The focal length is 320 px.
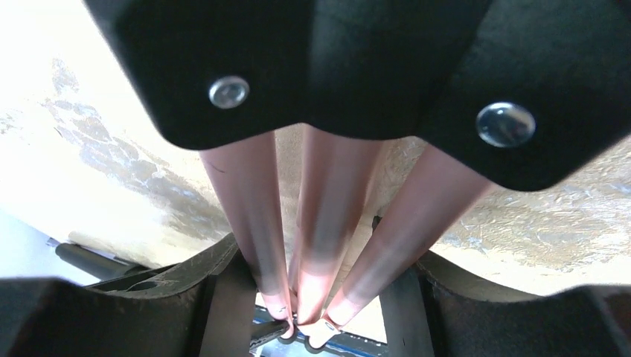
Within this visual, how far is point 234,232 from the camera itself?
0.293 feet

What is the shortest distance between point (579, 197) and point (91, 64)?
0.626ft

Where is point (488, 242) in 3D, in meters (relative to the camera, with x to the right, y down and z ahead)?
(0.070, 0.025, 0.135)

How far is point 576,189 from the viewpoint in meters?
0.098

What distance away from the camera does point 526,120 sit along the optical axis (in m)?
0.043

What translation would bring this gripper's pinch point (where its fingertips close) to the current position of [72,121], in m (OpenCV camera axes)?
(-0.143, -0.062, 0.038)

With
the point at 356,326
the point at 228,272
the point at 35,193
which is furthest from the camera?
the point at 35,193

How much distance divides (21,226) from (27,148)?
53.1 centimetres

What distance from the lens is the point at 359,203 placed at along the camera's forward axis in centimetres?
8.6

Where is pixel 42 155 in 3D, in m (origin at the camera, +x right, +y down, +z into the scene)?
(-0.220, -0.022, 0.252)

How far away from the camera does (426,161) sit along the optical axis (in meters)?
0.064

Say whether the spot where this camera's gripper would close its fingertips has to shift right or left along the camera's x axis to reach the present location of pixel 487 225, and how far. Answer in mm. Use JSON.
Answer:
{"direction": "right", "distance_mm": 68}

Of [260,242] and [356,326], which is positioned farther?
[356,326]

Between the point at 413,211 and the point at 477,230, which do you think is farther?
the point at 477,230

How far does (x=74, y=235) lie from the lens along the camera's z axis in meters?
0.499

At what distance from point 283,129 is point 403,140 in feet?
0.148

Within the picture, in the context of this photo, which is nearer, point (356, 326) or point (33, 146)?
point (33, 146)

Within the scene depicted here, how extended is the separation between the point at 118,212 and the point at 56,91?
168mm

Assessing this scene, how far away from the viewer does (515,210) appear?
0.114m

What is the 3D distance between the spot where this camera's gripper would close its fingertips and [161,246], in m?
0.273

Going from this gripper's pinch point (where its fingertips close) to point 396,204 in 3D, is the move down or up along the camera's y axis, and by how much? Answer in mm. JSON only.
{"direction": "up", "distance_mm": 21}

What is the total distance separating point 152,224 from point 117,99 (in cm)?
17.2

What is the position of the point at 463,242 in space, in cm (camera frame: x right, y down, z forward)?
(6.3, 2.6, 14.2)

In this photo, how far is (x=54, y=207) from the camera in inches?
15.37

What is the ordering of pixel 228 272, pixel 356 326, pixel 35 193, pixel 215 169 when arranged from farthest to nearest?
pixel 35 193
pixel 356 326
pixel 228 272
pixel 215 169

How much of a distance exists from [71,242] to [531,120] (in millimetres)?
726

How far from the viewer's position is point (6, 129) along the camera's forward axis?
0.235 meters
